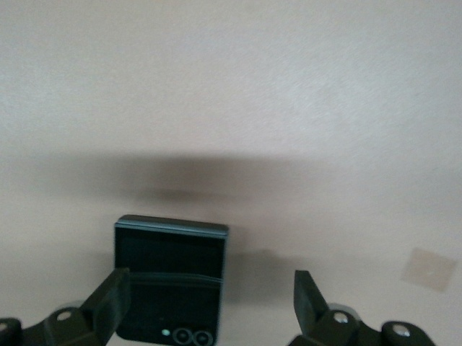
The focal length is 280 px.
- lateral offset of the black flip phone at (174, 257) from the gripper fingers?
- Left: 2.5 centimetres
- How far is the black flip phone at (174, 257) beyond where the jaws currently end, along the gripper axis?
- 0.9 centimetres
